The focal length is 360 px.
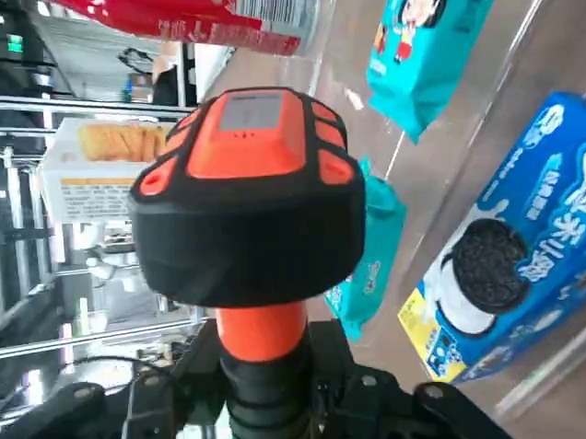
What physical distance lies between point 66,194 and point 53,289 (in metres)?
5.255

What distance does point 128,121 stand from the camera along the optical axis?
0.281 metres

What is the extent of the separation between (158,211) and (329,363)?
7.3 cm

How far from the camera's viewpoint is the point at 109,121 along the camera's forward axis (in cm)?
27.4

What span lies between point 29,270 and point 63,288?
44.5 cm

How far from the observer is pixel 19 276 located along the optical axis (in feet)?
13.332

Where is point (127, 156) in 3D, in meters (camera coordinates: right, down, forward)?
(-0.105, -0.040, 0.228)

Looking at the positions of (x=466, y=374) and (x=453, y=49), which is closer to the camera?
(x=453, y=49)

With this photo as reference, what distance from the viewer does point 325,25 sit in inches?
8.60

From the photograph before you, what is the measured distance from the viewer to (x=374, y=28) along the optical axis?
215 mm

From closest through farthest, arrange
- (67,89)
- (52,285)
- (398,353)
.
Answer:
(398,353), (52,285), (67,89)

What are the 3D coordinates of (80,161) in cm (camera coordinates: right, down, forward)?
(-12.7, -3.5, 21.3)

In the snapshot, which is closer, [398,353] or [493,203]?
[493,203]

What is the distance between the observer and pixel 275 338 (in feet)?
0.329

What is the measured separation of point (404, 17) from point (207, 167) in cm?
15.6

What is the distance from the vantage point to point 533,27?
0.209m

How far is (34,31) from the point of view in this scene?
16.680ft

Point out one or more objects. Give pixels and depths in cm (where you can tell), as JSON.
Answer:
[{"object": "cookies", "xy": [91, 174], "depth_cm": 20.6}, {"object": "scanner", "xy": [252, 192]}, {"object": "bottled Coca-Cola", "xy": [183, 17], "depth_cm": 19.6}, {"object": "blue packet", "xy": [496, 274], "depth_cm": 18.7}]
